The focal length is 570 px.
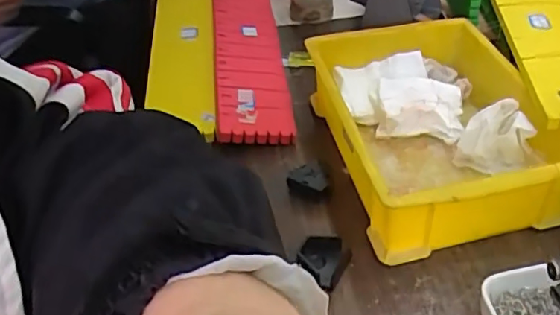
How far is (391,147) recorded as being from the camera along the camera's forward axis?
534mm

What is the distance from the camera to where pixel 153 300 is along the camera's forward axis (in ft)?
0.55

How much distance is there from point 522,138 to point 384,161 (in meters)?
0.13

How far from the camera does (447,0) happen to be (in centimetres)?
75.0

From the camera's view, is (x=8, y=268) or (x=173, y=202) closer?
(x=173, y=202)

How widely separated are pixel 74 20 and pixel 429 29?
0.55 m

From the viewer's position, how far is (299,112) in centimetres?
60.5

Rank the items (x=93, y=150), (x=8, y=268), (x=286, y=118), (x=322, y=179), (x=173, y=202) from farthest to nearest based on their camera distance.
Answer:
(x=286, y=118) → (x=322, y=179) → (x=93, y=150) → (x=8, y=268) → (x=173, y=202)

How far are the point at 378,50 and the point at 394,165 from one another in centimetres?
13.1

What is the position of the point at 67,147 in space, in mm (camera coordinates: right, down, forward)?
(-92, -5, 261)

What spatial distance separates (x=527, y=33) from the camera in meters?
0.53

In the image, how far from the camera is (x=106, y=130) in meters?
0.27

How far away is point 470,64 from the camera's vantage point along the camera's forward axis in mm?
584

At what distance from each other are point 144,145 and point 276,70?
412 mm

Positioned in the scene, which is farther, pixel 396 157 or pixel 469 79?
pixel 469 79

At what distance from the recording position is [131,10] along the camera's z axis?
3.367 feet

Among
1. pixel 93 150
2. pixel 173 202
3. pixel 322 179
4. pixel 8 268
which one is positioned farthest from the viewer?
pixel 322 179

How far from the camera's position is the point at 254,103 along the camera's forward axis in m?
0.58

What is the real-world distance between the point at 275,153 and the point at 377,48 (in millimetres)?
157

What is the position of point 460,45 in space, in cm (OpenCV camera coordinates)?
(19.0, -11.7, 57.4)

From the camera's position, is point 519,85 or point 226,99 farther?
point 226,99

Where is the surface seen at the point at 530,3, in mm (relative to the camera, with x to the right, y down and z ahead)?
(271, -167, 579)

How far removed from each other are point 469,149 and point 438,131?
0.126 ft
